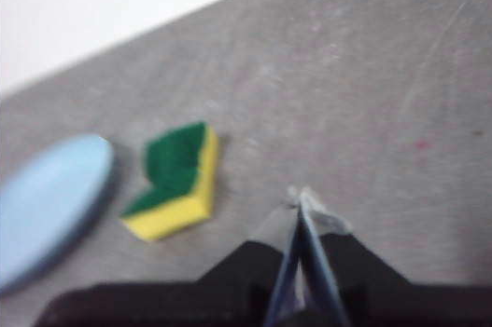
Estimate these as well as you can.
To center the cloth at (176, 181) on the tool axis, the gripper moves 3.9 in left and 3.7 in down.
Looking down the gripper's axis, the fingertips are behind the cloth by 7.2 in.
